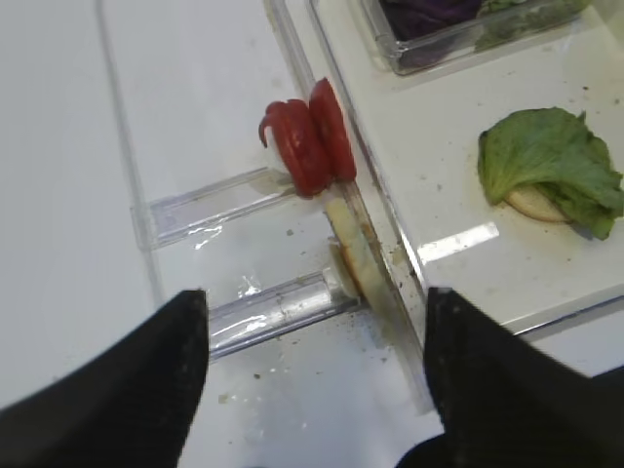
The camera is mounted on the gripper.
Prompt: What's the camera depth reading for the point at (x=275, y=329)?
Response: 14.3 inches

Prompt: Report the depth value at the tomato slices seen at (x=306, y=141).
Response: 13.9 inches

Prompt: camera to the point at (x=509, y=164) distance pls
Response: 14.4 inches

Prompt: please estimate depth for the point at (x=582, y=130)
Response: 14.5 inches

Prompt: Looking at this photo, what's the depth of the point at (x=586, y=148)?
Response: 14.3 inches

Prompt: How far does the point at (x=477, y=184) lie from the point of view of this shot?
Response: 15.1 inches

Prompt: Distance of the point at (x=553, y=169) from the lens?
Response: 13.8 inches

